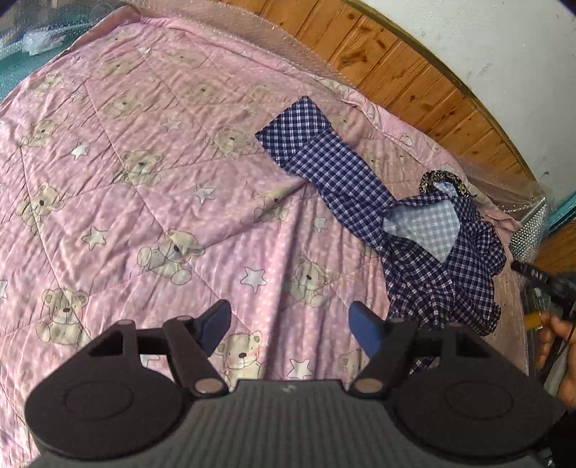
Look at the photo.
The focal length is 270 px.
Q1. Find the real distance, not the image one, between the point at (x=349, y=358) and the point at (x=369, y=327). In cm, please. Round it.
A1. About 20 cm, straight-line.

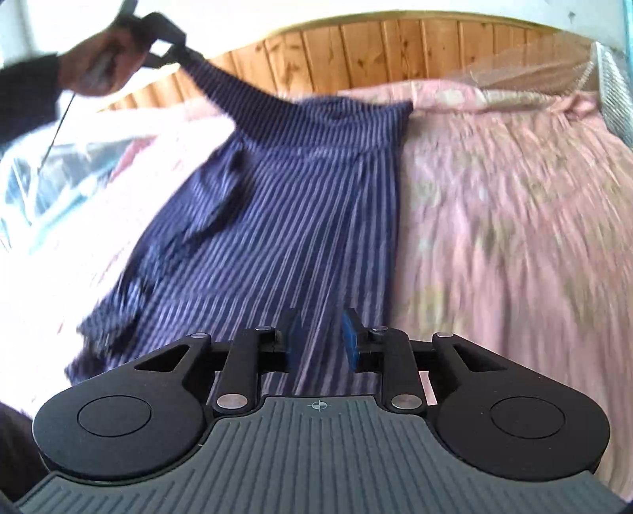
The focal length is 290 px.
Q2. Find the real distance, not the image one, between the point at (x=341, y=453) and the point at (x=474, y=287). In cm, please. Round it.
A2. About 25 cm, straight-line.

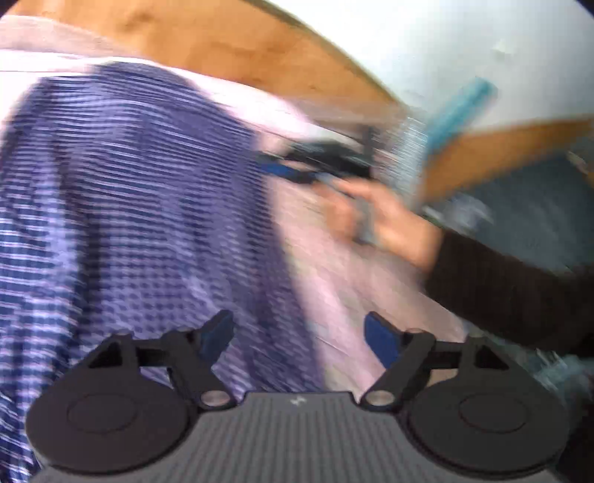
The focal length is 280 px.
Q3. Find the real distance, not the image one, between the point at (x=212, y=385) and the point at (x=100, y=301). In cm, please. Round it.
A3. About 17 cm, straight-line.

